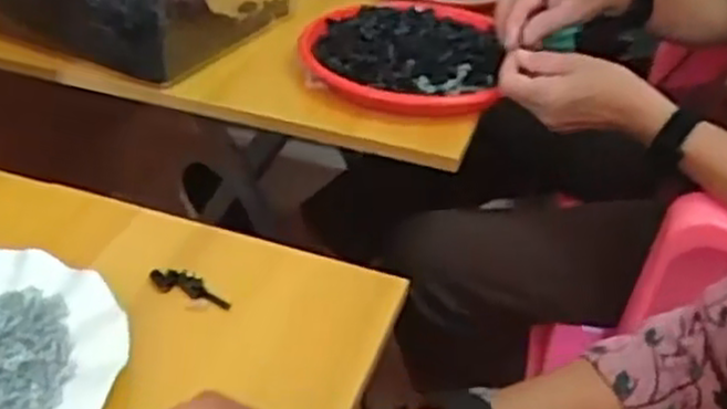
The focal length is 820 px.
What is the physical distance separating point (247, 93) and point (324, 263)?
237mm

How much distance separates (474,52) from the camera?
860 millimetres

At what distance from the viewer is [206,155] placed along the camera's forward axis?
50.48 inches

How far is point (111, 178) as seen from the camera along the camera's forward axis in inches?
51.45

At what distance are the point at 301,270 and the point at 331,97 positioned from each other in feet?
0.849

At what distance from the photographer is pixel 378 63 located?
80.2cm

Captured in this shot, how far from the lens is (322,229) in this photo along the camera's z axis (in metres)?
1.182

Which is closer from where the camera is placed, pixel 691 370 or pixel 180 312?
pixel 691 370

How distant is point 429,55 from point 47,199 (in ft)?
1.307

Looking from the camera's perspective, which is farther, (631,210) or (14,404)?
(631,210)

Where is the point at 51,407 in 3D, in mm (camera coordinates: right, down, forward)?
(-173, 112, 456)

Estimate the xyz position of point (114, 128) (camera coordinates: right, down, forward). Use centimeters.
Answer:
(-37.1, -11.4, 121.3)

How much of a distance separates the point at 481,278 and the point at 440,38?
0.261m

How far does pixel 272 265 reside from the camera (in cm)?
57.5

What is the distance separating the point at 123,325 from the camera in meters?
0.492

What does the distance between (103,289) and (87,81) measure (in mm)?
348

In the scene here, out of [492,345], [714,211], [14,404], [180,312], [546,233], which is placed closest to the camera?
[14,404]

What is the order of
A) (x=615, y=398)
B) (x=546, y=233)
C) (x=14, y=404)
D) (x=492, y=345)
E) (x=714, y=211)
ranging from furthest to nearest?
(x=492, y=345) → (x=546, y=233) → (x=714, y=211) → (x=14, y=404) → (x=615, y=398)

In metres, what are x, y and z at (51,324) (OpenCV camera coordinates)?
(-0.191, 0.073, 0.503)

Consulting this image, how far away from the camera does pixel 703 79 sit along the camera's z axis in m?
1.021

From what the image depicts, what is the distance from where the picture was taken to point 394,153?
29.21 inches

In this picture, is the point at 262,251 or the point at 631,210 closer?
the point at 262,251

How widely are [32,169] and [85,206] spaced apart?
2.299 feet
